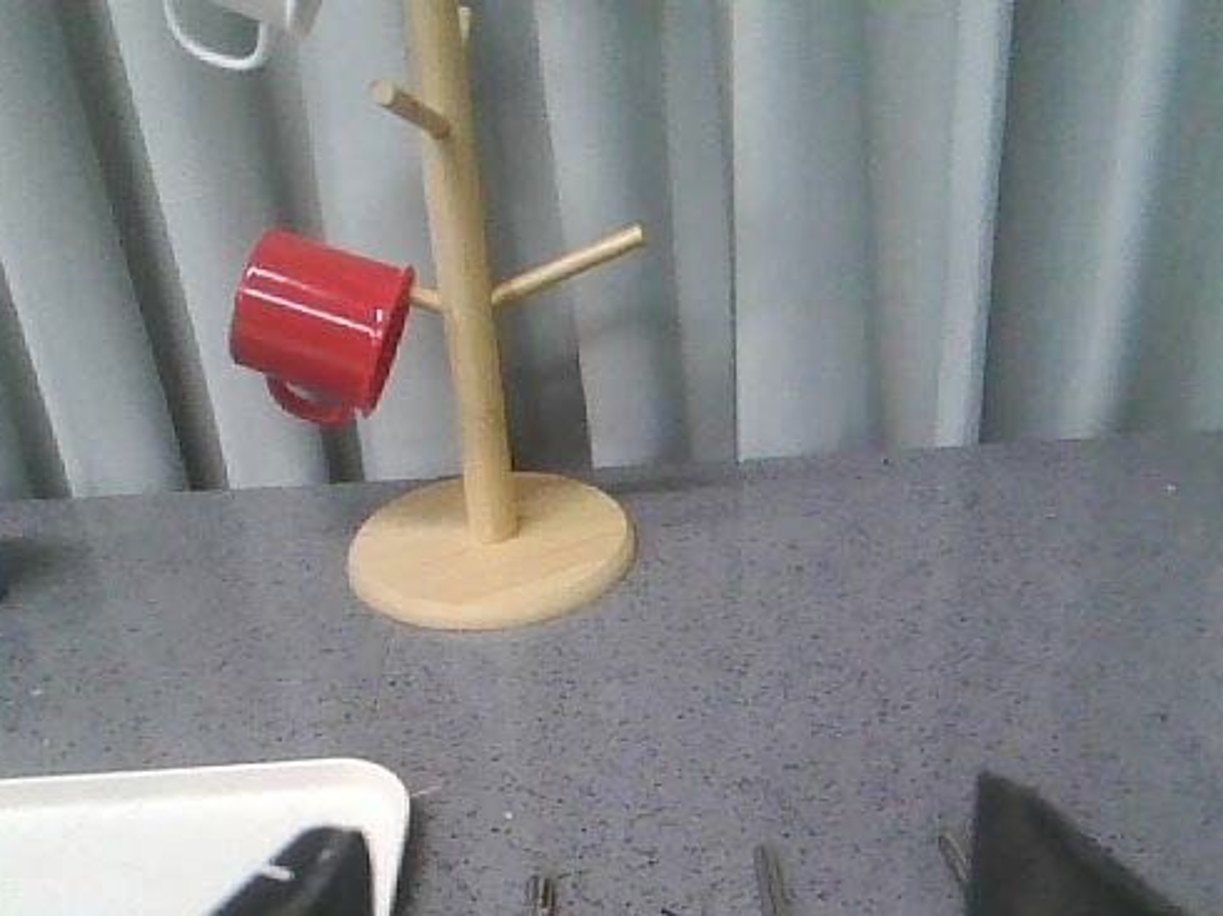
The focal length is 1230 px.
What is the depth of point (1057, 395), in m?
0.748
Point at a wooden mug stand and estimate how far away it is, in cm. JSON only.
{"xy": [497, 547], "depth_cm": 63.0}
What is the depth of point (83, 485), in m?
0.725
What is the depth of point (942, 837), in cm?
45.4
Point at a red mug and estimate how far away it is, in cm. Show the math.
Position in the image: (320, 310)
Edges: (235, 306), (392, 354)
Size in the image = √((392 − 235)² + (354 − 306)²) = 164 px
Real size ≈ 7.0 cm
Depth = focal length × real size ÷ size in the image = 1230 × 7.0 ÷ 164 = 52.5 cm
